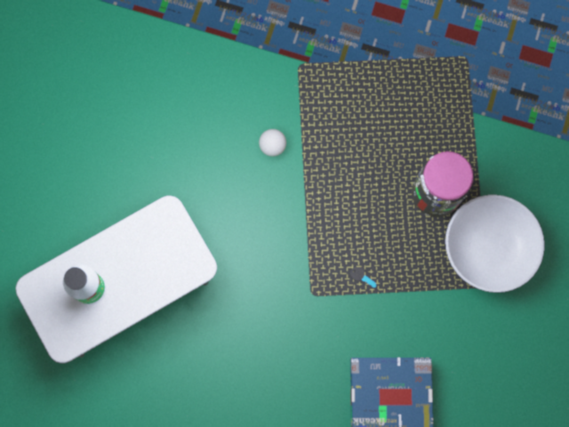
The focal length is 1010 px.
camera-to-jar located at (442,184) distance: 1.48 m
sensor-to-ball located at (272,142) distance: 1.58 m
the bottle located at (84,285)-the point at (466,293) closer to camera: The bottle located at (84,285)
